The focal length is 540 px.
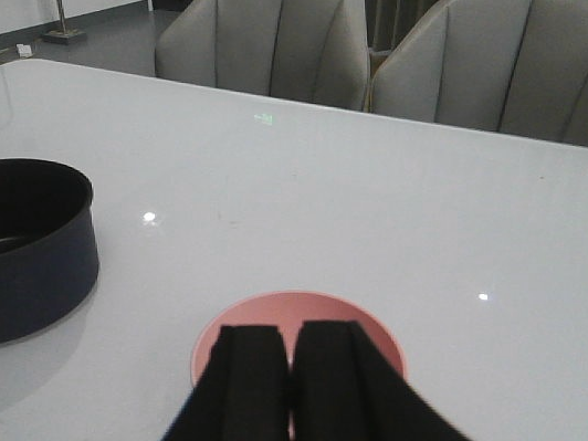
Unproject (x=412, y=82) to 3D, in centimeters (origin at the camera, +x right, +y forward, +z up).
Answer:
(23.2, 107.3, 27.0)

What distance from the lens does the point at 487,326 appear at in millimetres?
467

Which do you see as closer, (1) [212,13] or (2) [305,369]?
(2) [305,369]

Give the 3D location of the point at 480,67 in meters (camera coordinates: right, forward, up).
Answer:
(0.363, 1.078, 0.298)

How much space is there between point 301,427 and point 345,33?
1.095m

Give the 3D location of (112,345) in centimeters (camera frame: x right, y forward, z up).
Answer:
(-14.3, 42.7, -9.8)

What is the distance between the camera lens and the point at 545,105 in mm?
1039

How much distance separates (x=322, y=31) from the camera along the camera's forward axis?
1146 millimetres

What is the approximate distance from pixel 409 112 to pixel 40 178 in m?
0.762

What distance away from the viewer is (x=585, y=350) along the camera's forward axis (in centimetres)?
44.8

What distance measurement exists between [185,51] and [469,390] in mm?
1002

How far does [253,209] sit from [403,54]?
59.9cm

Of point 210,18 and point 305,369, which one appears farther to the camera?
point 210,18

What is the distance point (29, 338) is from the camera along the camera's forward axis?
428mm

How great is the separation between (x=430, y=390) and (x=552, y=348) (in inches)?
4.62

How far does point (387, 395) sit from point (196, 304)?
1.314 ft

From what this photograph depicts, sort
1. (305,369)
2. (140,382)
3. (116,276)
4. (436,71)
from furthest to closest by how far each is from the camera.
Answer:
1. (436,71)
2. (116,276)
3. (140,382)
4. (305,369)

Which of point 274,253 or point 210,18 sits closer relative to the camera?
point 274,253

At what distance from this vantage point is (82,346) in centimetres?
42.4

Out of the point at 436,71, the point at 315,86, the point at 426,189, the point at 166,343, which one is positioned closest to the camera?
the point at 166,343

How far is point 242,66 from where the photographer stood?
123.8cm

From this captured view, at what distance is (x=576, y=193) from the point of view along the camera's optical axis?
2.224 feet

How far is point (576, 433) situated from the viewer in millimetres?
379
